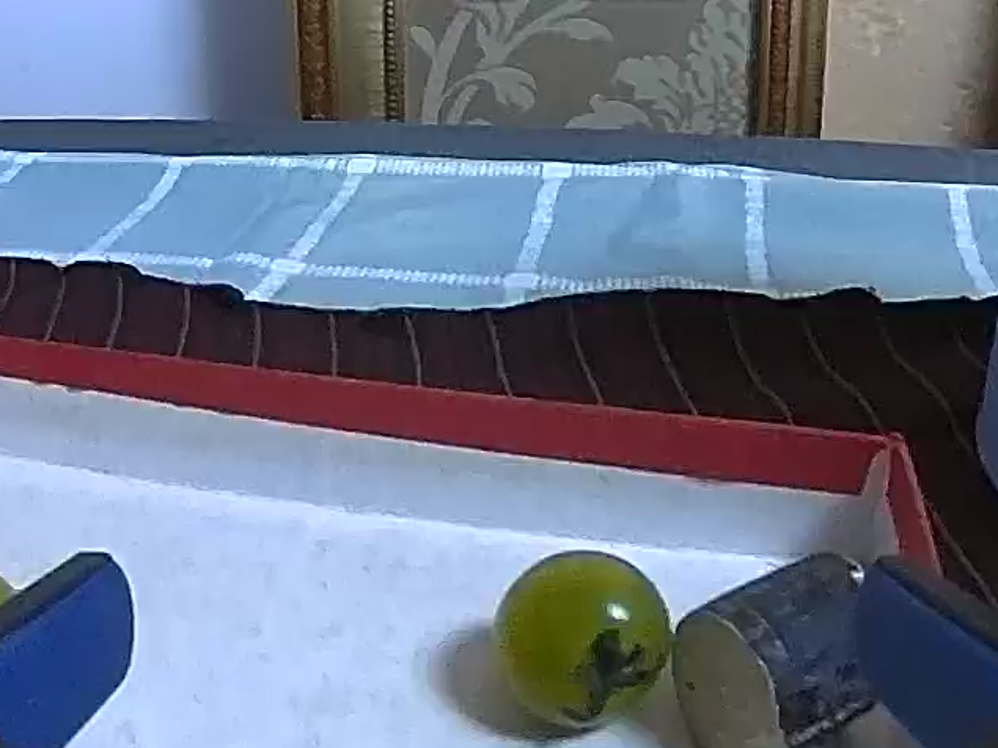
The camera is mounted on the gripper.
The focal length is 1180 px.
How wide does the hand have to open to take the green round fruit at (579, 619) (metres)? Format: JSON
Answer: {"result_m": 0.031}
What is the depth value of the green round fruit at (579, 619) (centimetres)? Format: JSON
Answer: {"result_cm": 20.5}
